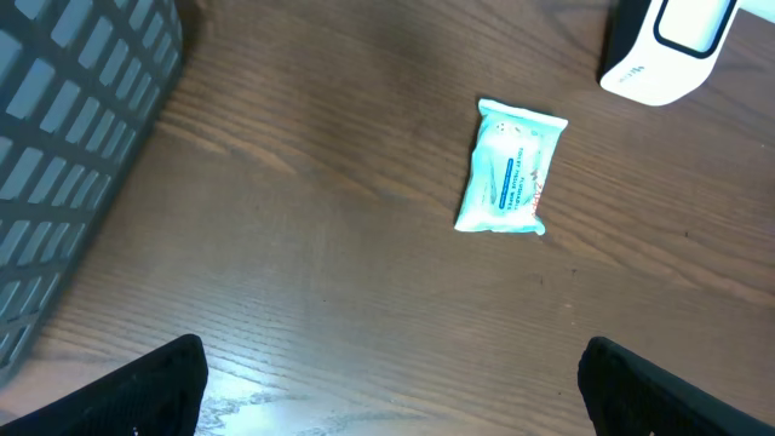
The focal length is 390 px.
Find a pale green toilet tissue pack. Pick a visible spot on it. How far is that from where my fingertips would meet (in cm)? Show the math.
Where the fingertips would meet: pixel (386, 358), depth ~ 9.5 cm
Pale green toilet tissue pack: pixel (521, 132), depth ~ 36.6 cm
Ahead = object depth - fingertip depth = 36.6 - 9.5 = 27.1 cm
Right of the fingertips ~ 12.3 cm
Down from the fingertips ~ -11.4 cm
Straight-line distance = sqrt(ahead**2 + right**2 + down**2) = sqrt(27.1**2 + 12.3**2 + (-11.4)**2) = 31.9 cm
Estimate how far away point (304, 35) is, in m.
0.362
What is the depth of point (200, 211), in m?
0.331
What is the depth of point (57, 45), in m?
0.165
